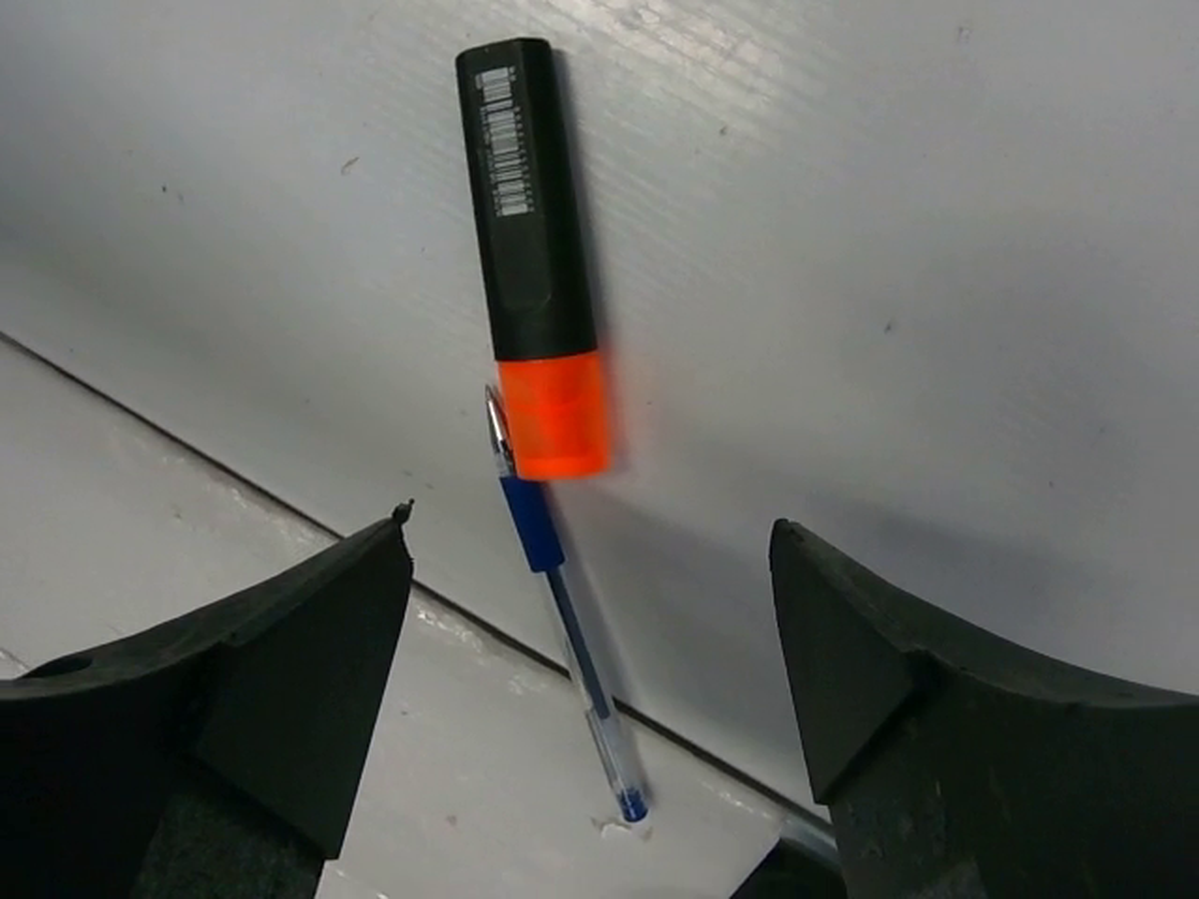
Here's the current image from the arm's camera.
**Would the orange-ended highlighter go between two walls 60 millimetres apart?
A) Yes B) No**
A

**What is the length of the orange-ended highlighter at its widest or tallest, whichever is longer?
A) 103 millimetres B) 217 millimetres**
A

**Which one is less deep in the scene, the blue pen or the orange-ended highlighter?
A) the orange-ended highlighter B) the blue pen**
A

